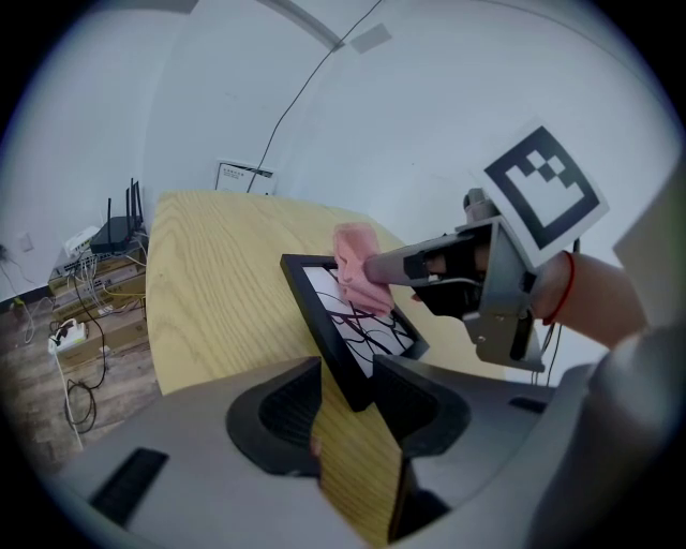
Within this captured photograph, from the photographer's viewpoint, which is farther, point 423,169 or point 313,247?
point 423,169

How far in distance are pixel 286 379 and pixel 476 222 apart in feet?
0.447

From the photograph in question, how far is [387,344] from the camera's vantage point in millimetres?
139

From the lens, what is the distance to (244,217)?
0.207 m

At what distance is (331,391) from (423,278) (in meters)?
0.106

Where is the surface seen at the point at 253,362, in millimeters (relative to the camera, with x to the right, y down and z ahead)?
(-59, 57, 89)

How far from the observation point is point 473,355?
21.5 cm

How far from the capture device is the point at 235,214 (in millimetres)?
199

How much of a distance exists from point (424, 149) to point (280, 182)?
0.754m

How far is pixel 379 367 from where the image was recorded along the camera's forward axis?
0.090m

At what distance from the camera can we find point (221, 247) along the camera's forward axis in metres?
0.146

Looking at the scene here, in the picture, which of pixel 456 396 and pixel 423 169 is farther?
pixel 423 169

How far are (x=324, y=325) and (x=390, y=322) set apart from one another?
79 millimetres

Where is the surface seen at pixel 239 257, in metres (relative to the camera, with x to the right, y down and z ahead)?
(-0.108, -0.018, 0.149)

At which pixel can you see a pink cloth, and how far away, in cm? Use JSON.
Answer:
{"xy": [359, 272], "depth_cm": 16.8}

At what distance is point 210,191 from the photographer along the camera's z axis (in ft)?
0.701

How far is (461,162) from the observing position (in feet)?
1.220

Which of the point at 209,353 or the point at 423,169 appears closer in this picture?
the point at 209,353
